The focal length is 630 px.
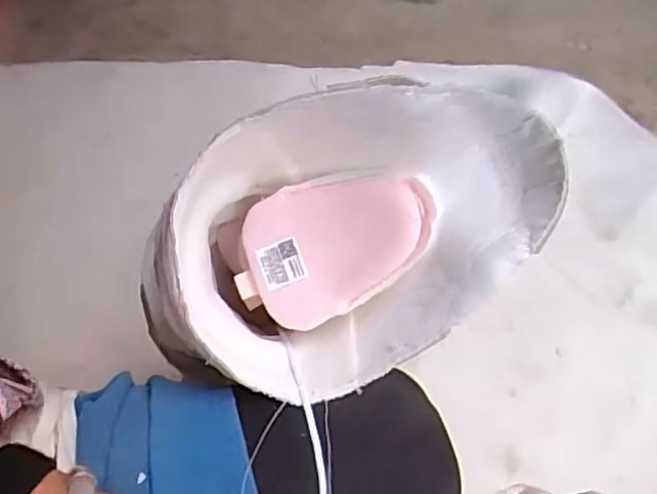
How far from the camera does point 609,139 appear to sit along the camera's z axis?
1019 mm

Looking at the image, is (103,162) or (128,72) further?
(128,72)

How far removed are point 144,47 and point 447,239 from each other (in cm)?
114.8

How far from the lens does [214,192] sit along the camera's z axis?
13.93 inches

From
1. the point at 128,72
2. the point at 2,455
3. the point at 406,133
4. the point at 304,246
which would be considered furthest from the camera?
the point at 128,72

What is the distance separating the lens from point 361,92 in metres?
0.321

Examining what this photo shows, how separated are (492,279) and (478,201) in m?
0.052

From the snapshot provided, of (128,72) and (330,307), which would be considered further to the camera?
(128,72)

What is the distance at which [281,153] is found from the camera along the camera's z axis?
35.6 cm

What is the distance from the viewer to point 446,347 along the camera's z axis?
0.750m

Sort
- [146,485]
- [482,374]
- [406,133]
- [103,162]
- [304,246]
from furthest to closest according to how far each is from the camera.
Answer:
1. [103,162]
2. [482,374]
3. [304,246]
4. [406,133]
5. [146,485]

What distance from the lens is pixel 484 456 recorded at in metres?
0.694

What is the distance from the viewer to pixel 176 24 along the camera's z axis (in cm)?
123.5

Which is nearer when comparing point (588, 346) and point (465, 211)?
point (465, 211)

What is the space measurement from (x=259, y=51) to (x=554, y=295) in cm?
81.9

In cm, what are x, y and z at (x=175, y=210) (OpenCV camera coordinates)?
(-7.8, -1.9, 32.4)

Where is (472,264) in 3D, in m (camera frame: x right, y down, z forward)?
(0.075, 0.009, 0.332)

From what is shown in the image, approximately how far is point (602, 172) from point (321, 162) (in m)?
0.759

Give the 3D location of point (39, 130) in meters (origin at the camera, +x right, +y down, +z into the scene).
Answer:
(-0.496, -0.199, 1.089)

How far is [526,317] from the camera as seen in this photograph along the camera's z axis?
0.808 metres

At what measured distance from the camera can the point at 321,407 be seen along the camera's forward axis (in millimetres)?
332

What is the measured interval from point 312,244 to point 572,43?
111.5 cm

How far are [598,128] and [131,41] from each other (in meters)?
0.922
